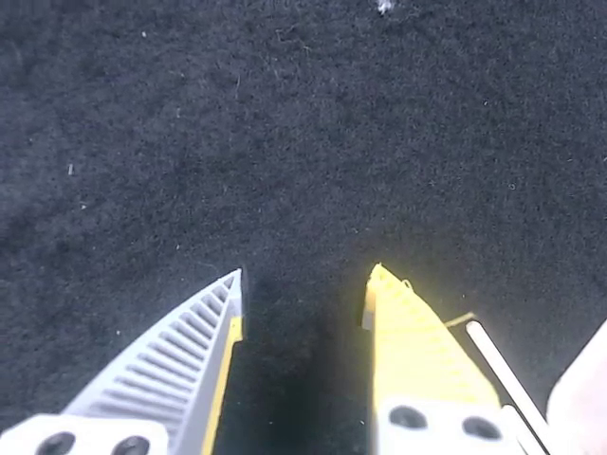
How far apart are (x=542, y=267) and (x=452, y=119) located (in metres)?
0.070

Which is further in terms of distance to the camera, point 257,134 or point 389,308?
point 257,134

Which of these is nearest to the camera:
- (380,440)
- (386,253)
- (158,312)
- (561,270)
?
(380,440)

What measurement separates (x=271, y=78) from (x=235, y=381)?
0.102 m

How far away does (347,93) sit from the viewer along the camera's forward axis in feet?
0.514

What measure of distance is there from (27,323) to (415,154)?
14.0 cm

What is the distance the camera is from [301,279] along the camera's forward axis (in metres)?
0.148

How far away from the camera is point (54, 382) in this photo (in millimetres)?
125

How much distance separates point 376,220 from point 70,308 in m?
0.104

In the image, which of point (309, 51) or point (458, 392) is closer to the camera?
point (458, 392)

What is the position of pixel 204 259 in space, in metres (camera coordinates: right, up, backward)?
(-0.028, -0.012, -0.138)

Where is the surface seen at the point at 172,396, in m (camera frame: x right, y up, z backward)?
(-0.023, -0.033, -0.082)

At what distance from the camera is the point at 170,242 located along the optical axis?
136mm

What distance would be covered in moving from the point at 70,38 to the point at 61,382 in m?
0.102

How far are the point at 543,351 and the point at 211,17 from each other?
17.7cm

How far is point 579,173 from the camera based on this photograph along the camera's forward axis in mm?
184

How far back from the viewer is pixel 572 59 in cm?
18.7

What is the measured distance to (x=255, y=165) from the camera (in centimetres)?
14.5

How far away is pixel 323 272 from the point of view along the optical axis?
15.1 centimetres

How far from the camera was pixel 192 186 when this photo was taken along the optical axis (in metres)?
0.138

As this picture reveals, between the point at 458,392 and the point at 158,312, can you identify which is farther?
the point at 158,312

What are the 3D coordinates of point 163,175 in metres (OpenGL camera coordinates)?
(-0.041, 0.014, -0.136)

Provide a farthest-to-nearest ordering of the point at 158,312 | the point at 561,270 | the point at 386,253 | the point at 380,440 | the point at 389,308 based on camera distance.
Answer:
1. the point at 561,270
2. the point at 386,253
3. the point at 158,312
4. the point at 389,308
5. the point at 380,440
